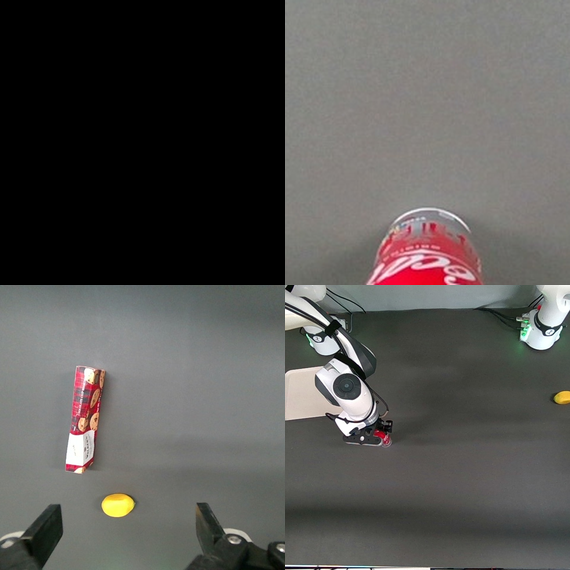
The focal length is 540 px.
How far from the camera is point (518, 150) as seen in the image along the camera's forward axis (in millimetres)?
285

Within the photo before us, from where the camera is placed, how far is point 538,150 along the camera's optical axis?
0.936ft

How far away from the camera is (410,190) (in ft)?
0.939

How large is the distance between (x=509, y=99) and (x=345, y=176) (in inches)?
3.80

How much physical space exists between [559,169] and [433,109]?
0.075 m

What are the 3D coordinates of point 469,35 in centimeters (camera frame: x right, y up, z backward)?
(2.2, 5.5, -28.2)

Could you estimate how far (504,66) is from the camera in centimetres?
28.3

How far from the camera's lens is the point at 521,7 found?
0.921 feet

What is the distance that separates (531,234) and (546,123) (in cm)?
6.1

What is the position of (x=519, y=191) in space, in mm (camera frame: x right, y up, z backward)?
(50, -27, -286)

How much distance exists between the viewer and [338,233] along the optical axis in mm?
287

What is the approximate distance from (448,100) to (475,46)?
0.031 m

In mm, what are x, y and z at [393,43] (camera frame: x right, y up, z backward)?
(-17, 51, -282)

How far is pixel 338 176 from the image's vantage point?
286 mm

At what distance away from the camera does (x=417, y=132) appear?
28.5 centimetres

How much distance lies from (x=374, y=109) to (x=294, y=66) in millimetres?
47

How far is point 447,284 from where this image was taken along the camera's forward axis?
0.569 feet

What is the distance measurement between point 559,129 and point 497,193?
0.156 feet
